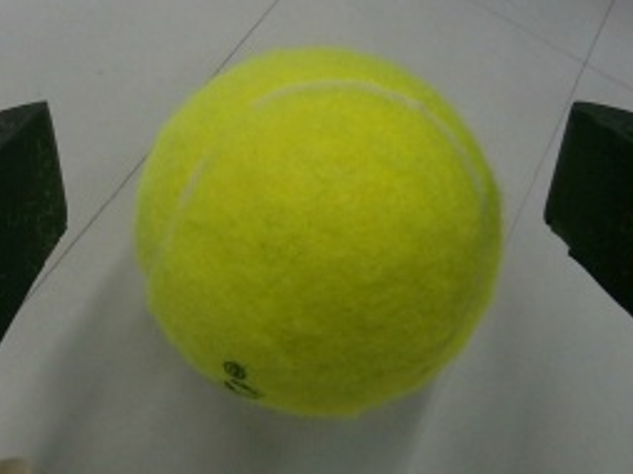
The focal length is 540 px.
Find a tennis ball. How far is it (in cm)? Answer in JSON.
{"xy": [317, 200], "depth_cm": 7.2}
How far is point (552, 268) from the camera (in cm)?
14.4
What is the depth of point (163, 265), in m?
0.082
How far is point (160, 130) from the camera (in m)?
0.144
